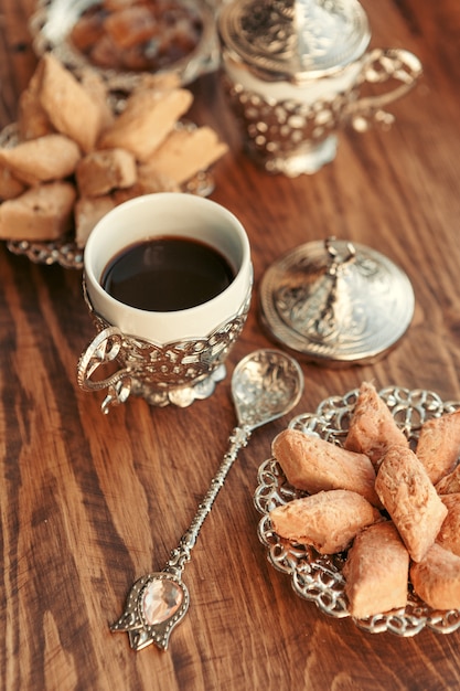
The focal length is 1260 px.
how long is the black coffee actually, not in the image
Roughly 5 cm
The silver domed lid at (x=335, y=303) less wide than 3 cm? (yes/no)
No
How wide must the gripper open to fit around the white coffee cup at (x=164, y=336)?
Roughly 6 cm
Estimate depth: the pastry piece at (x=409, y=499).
Roughly 40 cm
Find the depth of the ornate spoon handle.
Roughly 42 cm
